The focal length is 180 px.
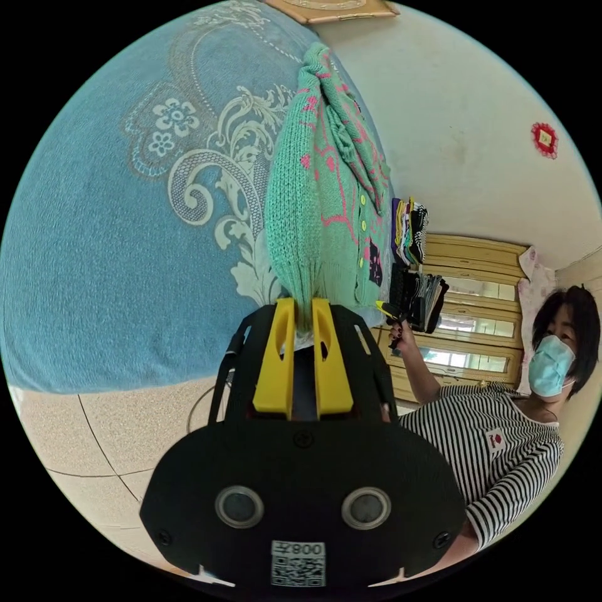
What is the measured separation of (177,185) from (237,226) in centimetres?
6.7

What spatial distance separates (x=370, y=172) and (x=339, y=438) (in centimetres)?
57.3

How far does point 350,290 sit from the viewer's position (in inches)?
15.54

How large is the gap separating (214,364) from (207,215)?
132 millimetres

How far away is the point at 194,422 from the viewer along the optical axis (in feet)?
2.290

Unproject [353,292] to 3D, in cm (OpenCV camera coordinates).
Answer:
(12.5, -3.4, 41.8)

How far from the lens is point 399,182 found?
43.62 inches

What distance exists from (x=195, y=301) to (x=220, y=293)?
0.080 feet

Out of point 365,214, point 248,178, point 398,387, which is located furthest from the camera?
point 398,387

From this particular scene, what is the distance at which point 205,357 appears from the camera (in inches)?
5.38

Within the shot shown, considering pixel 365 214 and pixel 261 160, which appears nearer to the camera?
pixel 261 160

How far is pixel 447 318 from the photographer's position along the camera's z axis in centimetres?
164.4

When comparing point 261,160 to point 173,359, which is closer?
point 173,359

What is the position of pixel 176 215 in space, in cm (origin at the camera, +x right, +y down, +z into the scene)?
(-9.3, -6.7, 9.9)

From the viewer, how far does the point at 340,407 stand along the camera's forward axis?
0.202ft

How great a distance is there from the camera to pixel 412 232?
42.59 inches

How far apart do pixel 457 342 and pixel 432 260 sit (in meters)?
1.014

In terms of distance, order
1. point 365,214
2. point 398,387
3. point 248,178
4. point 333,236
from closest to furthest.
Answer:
point 248,178 < point 333,236 < point 365,214 < point 398,387

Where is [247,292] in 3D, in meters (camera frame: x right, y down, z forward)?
(-0.055, -0.014, 0.168)

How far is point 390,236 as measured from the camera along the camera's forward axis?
113.2 centimetres

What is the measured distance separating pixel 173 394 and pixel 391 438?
0.919 meters

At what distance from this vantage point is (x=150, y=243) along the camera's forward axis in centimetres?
8.8
